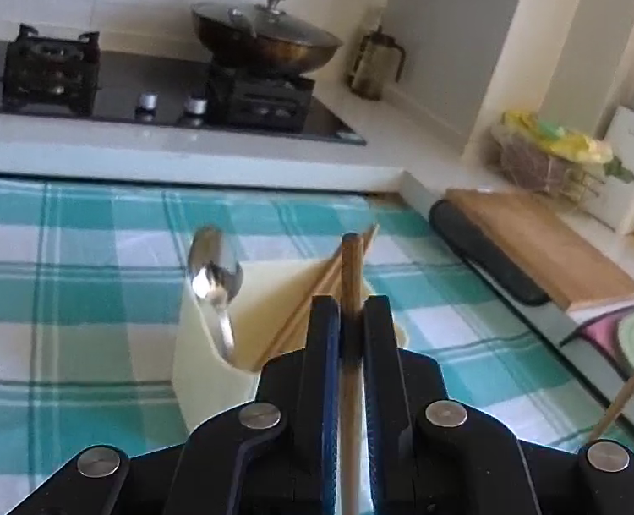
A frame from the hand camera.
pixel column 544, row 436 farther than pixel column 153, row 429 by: 10.3 cm.
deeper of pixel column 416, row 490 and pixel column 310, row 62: Pixel column 310, row 62.
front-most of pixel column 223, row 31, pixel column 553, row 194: Pixel column 223, row 31.
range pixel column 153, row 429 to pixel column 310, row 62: 76.7 cm.
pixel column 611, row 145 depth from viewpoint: 95.0 cm.
